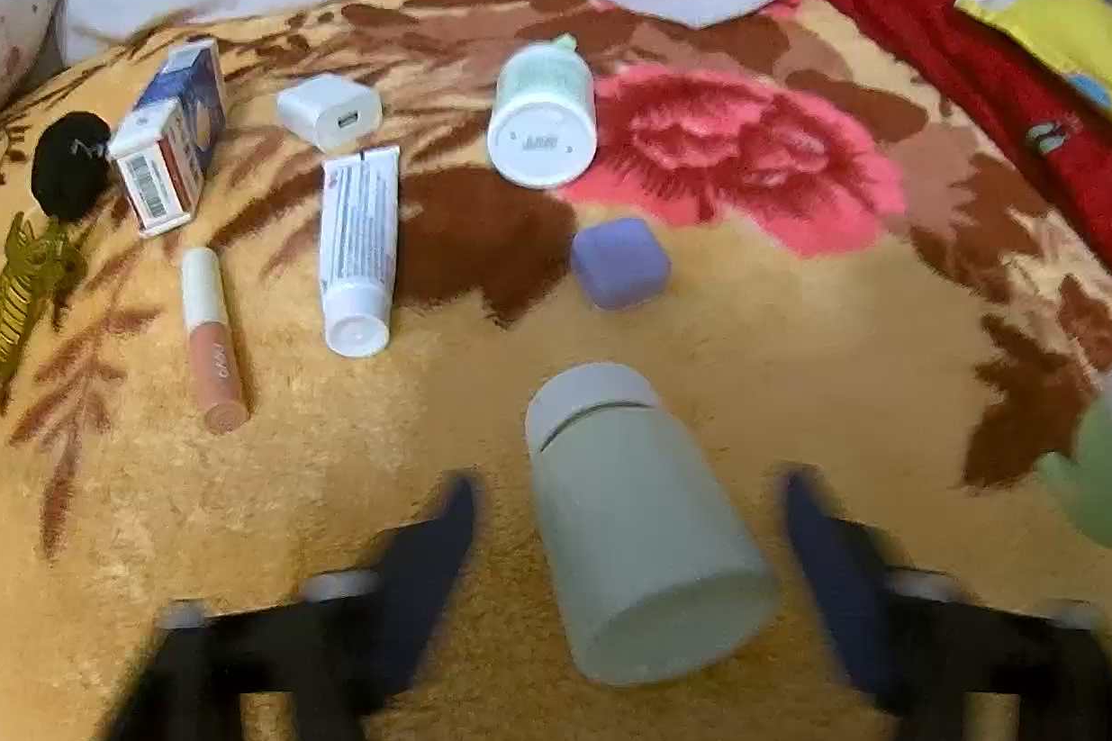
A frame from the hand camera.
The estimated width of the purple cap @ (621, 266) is 3 centimetres.
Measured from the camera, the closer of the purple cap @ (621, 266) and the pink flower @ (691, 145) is the purple cap.
